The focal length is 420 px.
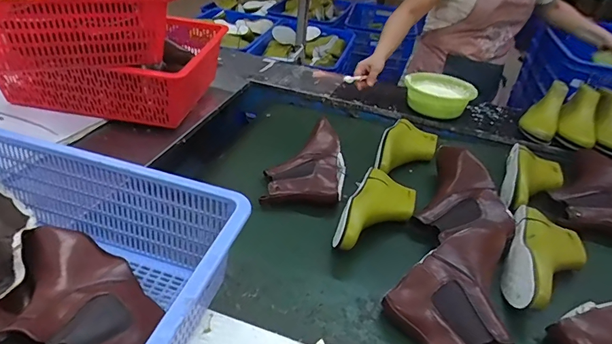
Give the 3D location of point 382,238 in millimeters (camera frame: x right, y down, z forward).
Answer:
(141, 123, 783)

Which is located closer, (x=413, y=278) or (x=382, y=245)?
(x=413, y=278)

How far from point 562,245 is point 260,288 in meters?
0.522

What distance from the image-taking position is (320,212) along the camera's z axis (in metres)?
0.832

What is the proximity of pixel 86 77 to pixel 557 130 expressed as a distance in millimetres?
1117

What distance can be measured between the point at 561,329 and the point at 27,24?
3.253 ft

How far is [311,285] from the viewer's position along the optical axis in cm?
69.0

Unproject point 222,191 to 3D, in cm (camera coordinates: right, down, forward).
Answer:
(-10.8, 2.5, 55.2)

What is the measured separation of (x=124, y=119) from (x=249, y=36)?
1360 millimetres

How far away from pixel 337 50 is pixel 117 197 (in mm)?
1629

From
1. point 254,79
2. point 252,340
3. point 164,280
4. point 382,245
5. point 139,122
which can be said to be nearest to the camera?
point 252,340

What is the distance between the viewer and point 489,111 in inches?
48.35

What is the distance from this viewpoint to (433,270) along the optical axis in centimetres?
64.3

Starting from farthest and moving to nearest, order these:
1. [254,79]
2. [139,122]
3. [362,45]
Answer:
[362,45] → [254,79] → [139,122]

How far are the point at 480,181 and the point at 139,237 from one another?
620 mm

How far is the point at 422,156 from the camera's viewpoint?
3.302 feet

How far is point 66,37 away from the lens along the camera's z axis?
77.7 centimetres

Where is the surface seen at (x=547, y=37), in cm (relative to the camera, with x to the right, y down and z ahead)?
(91.6, -51.0, 161.3)

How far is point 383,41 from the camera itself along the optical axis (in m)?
1.202

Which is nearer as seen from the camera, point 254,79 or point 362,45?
point 254,79

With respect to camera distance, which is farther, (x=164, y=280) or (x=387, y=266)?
(x=387, y=266)

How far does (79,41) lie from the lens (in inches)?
31.07

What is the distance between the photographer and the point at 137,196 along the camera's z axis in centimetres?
59.8
